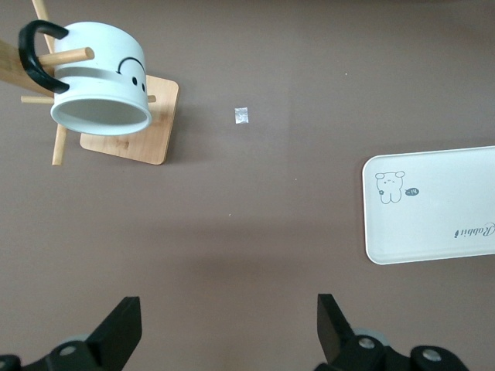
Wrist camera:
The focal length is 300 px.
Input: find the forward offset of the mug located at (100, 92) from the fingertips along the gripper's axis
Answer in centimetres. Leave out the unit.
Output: 12
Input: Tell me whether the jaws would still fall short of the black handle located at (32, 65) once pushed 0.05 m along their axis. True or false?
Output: True
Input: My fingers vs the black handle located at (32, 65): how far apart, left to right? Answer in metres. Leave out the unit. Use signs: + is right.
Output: -0.17
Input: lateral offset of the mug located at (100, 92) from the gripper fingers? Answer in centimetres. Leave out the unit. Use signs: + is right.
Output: -13
